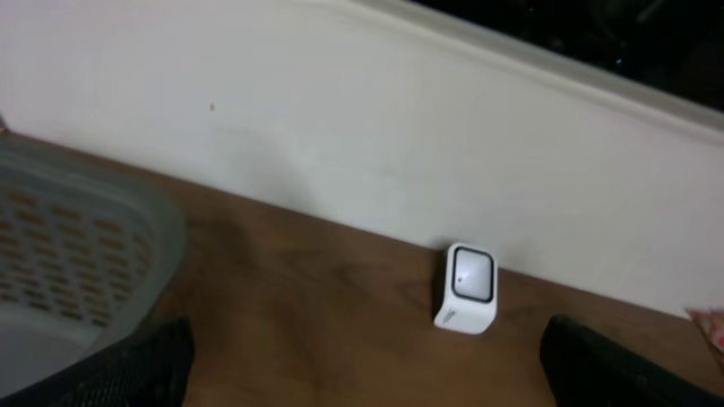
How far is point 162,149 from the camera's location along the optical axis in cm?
61.5

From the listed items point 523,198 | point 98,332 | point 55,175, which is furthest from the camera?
point 523,198

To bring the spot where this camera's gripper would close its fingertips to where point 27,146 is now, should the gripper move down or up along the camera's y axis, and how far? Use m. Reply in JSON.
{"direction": "up", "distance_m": 0.079}

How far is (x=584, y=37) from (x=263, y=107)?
46.5 cm

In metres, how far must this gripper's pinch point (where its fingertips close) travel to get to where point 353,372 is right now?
0.461

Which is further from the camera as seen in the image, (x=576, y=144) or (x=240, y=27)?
(x=576, y=144)

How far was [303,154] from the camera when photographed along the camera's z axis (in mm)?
586

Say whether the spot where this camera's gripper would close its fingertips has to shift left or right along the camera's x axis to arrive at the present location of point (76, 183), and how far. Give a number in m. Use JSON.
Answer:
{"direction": "left", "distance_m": 0.222}

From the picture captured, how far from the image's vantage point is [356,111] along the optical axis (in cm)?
52.0

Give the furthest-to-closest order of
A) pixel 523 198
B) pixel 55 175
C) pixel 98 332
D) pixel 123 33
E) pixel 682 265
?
pixel 682 265
pixel 523 198
pixel 123 33
pixel 98 332
pixel 55 175

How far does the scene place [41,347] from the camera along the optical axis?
422mm

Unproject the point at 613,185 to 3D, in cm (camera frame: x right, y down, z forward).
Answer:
(38.0, -2.8, 55.6)

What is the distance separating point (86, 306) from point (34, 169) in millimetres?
209

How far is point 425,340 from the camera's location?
0.571 metres

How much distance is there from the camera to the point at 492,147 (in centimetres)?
53.3

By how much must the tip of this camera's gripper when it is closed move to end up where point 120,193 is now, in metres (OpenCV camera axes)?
(-0.189, -0.042, 0.188)

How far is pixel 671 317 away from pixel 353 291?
0.683 metres

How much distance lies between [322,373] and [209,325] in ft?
0.551

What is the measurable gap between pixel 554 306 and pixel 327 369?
17.82 inches

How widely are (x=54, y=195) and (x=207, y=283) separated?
0.906 ft

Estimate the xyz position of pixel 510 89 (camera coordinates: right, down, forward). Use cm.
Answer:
(18.8, -14.7, 47.1)

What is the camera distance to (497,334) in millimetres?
615

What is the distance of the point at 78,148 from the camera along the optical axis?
2.083 feet

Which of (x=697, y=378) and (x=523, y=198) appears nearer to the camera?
(x=523, y=198)

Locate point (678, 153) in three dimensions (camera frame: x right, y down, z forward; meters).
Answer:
(0.436, -0.071, 0.506)

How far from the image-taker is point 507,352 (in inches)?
23.51

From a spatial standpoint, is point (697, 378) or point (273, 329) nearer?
point (273, 329)
